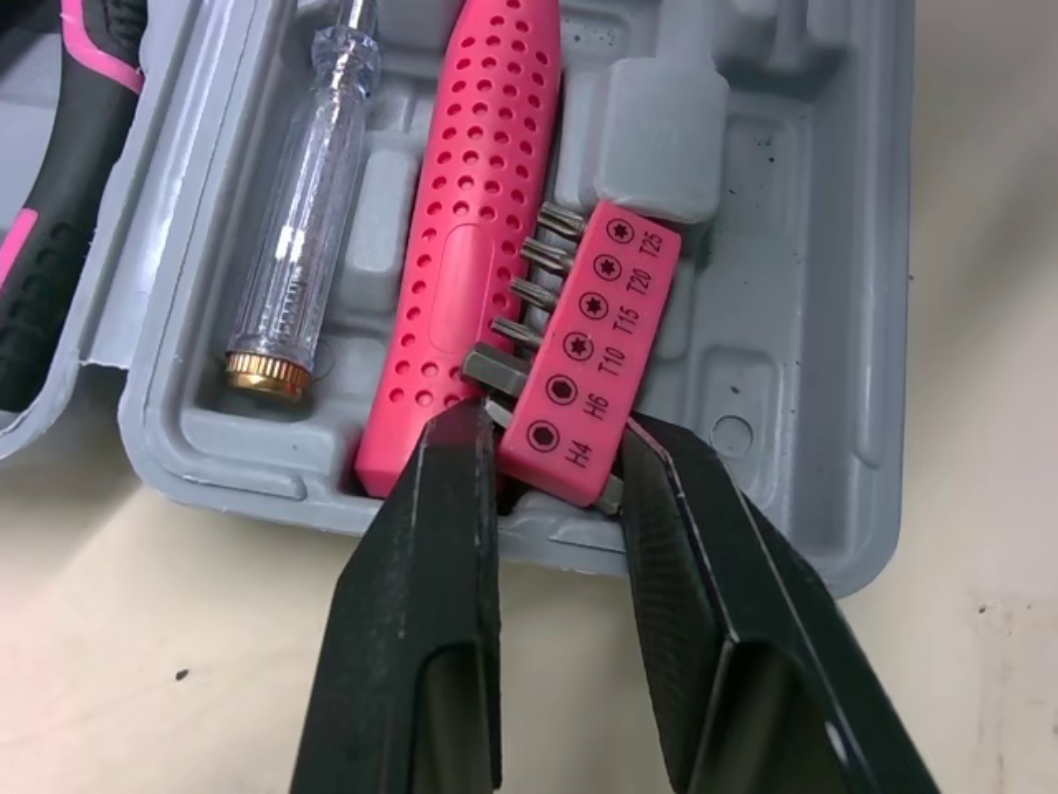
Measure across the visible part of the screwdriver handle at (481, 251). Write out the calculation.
Actual span ≈ 2.0 cm
Edges: (410, 236), (521, 260)
Apparent span = sqrt((521 - 410)^2 + (260 - 236)^2) = 114 px
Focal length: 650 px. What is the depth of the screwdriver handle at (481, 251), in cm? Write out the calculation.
Depth = focal length * actual span / apparent span = 650 * 2.0 / 114 = 11.4 cm
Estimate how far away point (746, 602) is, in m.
0.06
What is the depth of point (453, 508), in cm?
6.7
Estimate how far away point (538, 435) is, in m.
0.10
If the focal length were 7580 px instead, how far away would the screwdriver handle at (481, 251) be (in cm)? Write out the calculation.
Depth = focal length * actual span / apparent span = 7580 * 2.0 / 114 = 133.0 cm
